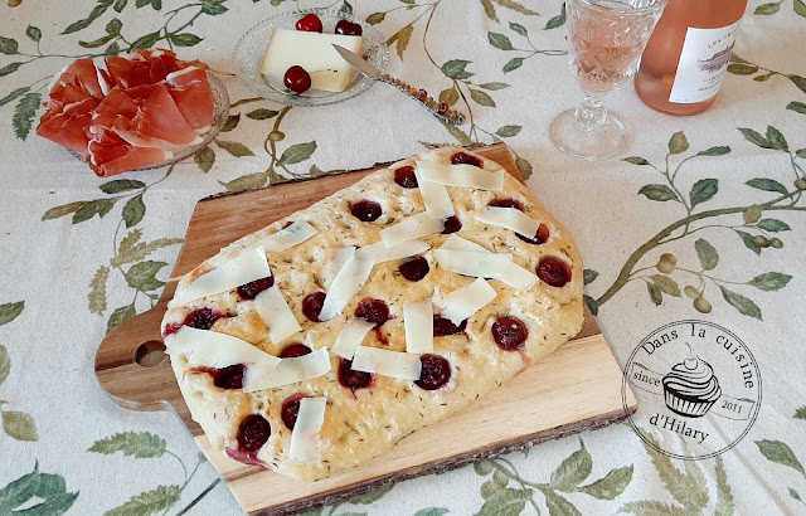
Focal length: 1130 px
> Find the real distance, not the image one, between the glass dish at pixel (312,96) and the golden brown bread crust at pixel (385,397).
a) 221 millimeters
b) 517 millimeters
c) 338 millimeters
c
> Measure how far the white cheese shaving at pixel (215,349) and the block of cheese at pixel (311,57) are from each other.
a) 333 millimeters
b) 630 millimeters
a
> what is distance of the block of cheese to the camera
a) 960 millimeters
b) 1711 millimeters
a
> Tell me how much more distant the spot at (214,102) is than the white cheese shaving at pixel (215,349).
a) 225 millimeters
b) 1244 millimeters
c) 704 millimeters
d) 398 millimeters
a
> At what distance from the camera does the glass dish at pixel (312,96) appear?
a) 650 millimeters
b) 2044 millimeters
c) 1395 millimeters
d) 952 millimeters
d
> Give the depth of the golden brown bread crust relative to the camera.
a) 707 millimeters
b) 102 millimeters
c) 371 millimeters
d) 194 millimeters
a
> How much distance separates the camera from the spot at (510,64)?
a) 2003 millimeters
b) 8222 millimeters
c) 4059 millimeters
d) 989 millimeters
d
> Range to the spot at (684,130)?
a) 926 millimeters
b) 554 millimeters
a
